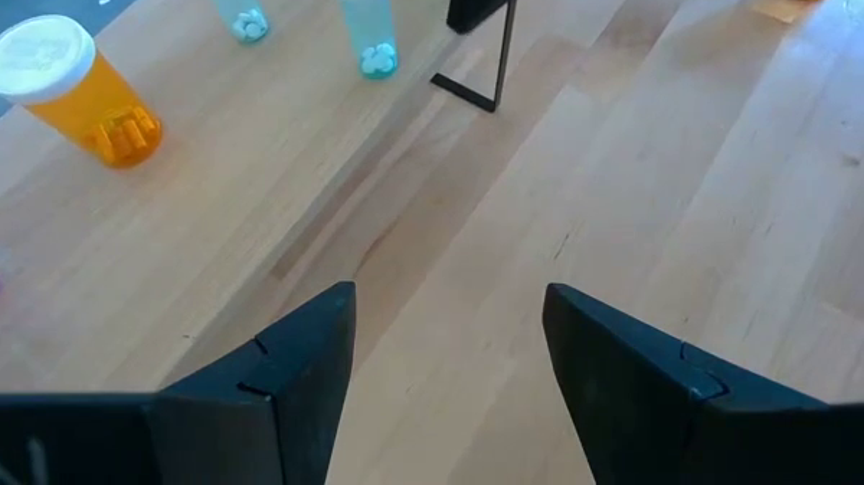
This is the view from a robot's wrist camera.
Along the approach vector, what's the offset from the TCP to the orange bottle located at (46, 69), in centimetres? Return JSON. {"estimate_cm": 11.6}
Estimate the vertical offset, in the gripper frame, from the end-effector axis to the orange bottle located at (46, 69). [centimetres] Return JSON. Count up as positive. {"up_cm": 5.2}
Is the target, the orange bottle located at (46, 69), left or right of where the fingers are? Return JSON. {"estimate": "left"}
